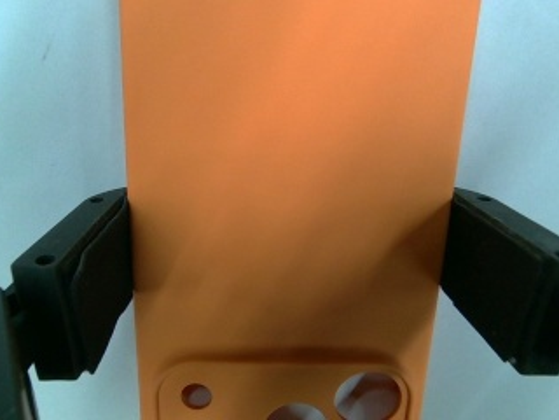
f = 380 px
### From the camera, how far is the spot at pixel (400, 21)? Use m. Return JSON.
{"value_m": 0.073}

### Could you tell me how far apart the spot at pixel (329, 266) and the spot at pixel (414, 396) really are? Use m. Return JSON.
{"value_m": 0.040}

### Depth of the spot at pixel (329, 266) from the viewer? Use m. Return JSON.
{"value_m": 0.085}

